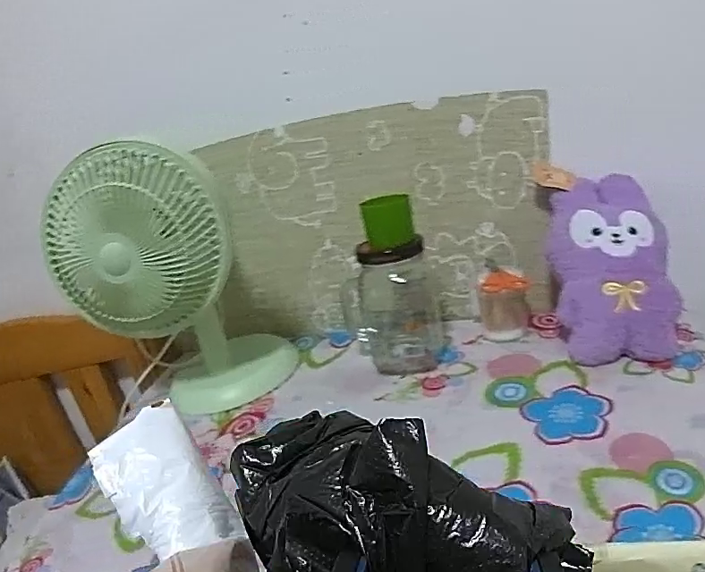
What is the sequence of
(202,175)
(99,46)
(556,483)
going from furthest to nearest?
(99,46)
(202,175)
(556,483)

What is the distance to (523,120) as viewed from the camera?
23.77 inches

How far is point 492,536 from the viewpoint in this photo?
3.94 inches

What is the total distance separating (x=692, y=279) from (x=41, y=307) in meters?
0.986

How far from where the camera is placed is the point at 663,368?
48.8 centimetres

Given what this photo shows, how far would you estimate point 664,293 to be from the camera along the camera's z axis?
50.2 cm

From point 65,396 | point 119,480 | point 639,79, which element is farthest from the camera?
point 65,396

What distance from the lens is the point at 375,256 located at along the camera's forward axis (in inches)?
21.69

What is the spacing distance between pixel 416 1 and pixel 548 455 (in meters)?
0.515

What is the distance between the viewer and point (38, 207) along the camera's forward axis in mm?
782

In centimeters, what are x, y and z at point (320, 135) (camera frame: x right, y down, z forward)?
(-4.3, -18.8, 66.6)

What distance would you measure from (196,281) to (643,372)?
1.482 ft

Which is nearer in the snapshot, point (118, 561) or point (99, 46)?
point (118, 561)

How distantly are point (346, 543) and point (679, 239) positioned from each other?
25.27 inches

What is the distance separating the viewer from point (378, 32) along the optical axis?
607 millimetres

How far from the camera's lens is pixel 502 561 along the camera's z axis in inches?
3.81

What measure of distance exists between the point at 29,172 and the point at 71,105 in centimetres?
13.4

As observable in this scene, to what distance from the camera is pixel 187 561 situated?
0.412 ft

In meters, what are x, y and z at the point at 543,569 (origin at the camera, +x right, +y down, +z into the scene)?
(0.037, 0.054, 0.092)

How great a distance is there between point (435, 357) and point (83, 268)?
0.384 metres

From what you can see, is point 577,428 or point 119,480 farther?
point 577,428

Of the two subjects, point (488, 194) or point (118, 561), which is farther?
point (488, 194)

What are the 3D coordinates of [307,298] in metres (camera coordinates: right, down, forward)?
(-0.060, 0.015, 0.743)
